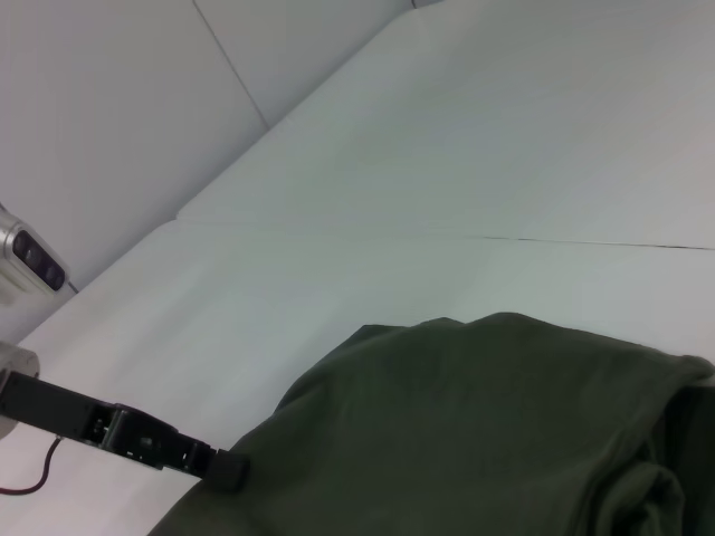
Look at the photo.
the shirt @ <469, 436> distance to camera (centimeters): 39.4
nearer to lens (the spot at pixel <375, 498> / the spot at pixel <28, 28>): spot at pixel <375, 498>
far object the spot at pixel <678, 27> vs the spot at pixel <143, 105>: spot at pixel <143, 105>
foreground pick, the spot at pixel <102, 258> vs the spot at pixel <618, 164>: spot at pixel <618, 164>
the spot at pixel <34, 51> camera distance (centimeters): 83.3
